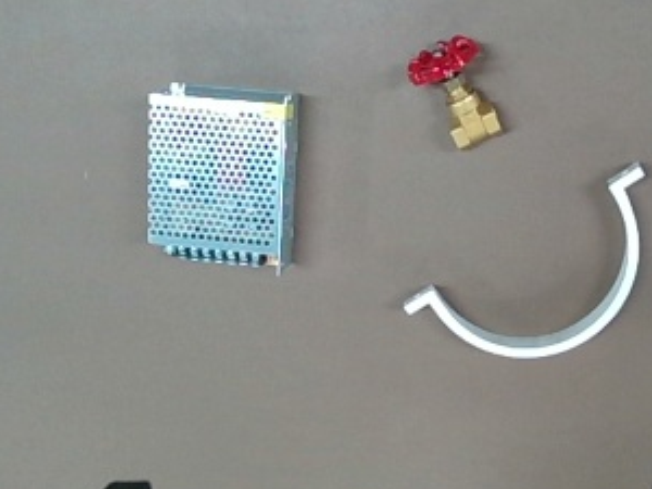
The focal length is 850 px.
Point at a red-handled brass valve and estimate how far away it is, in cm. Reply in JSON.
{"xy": [440, 64], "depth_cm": 56.7}
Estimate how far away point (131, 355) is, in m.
0.67
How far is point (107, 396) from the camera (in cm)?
67.6
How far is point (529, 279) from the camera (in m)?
0.63
